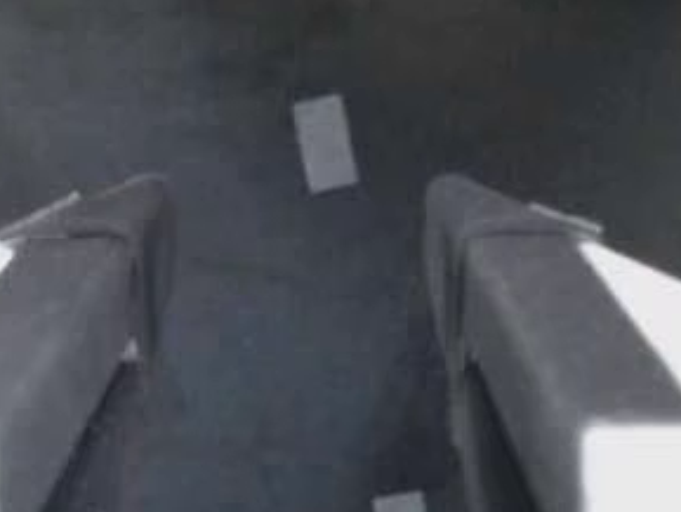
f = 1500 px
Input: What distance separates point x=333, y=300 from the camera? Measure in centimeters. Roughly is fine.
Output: 29 centimeters.
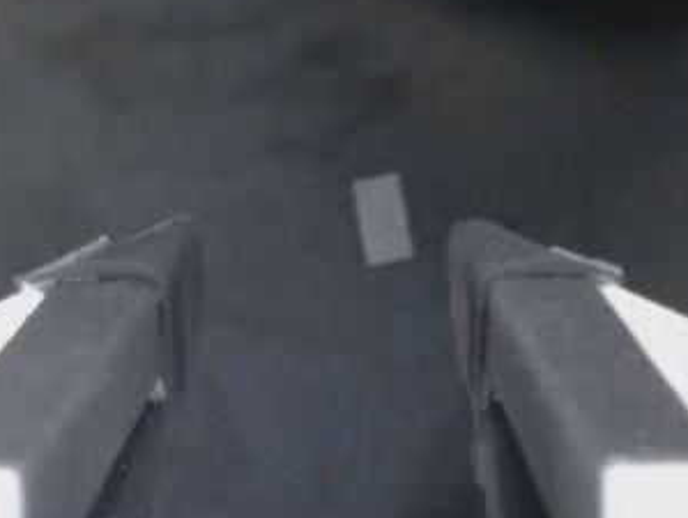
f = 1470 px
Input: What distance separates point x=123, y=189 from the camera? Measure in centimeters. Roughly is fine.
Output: 32 centimeters.
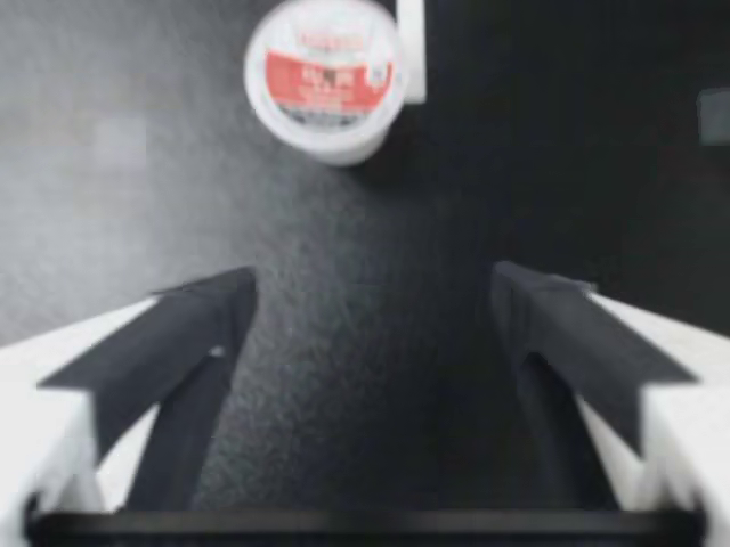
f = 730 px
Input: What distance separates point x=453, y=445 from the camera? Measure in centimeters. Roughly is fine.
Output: 25 centimeters.
